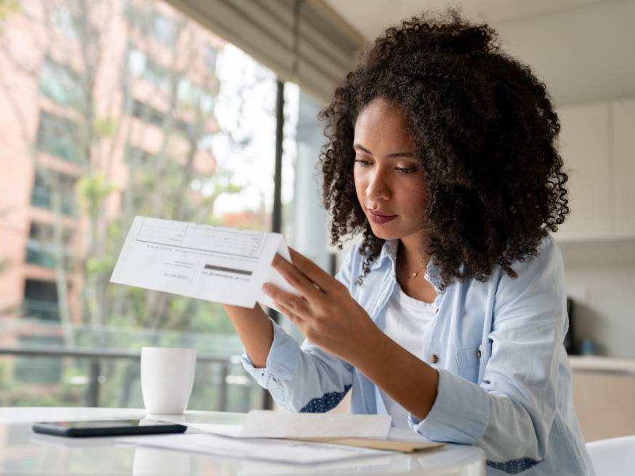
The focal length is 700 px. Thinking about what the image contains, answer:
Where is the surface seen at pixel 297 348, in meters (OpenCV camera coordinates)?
(-0.04, 0.21, 1.33)

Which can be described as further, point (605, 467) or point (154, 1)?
point (154, 1)

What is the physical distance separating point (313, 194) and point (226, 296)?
3.73 metres

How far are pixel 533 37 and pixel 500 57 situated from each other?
3077mm

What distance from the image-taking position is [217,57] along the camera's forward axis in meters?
5.70

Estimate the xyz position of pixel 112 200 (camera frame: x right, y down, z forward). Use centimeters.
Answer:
(-164, -30, 556)

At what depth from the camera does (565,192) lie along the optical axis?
147 centimetres

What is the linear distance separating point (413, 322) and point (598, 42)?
10.6 ft

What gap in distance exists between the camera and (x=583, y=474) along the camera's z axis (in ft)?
3.93

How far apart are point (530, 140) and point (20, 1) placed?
4.66m

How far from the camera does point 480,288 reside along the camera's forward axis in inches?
51.0

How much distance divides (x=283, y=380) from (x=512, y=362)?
0.44 meters

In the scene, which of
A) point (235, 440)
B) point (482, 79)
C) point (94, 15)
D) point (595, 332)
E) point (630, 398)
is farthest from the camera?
point (94, 15)

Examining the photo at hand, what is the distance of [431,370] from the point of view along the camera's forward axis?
3.23ft

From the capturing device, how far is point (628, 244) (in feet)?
12.4

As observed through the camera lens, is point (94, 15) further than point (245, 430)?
Yes

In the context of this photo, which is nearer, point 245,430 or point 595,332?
point 245,430

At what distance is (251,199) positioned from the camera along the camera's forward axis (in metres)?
5.69

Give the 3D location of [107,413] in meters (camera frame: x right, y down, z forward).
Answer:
(-0.35, 0.29, 1.17)

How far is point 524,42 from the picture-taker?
4251 mm

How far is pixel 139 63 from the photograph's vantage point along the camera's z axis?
5496mm

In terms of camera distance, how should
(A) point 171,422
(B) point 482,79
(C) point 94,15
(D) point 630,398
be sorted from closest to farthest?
(A) point 171,422, (B) point 482,79, (D) point 630,398, (C) point 94,15

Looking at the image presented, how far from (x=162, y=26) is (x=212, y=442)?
5217 millimetres
